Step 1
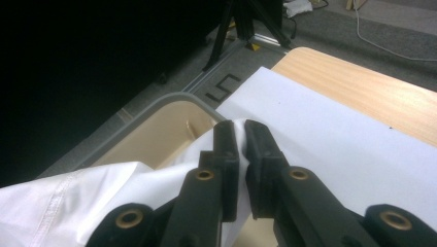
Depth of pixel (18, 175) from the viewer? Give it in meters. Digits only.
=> 1.003
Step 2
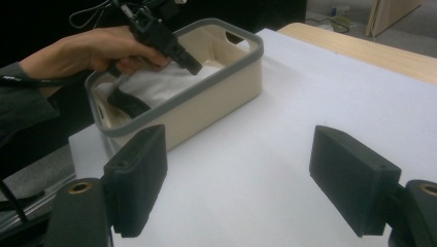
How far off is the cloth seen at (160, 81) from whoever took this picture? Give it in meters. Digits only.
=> 0.393
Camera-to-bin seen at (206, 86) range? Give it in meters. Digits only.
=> 0.305
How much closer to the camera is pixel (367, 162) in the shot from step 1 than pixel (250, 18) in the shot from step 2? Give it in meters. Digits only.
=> 1.289
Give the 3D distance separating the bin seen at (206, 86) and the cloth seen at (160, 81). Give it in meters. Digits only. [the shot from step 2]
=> 0.125
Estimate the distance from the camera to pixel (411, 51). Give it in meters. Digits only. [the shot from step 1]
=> 1.124
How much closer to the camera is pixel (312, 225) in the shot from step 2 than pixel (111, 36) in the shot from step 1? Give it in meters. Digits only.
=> 0.775
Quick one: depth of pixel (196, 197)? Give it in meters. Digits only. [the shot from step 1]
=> 0.060
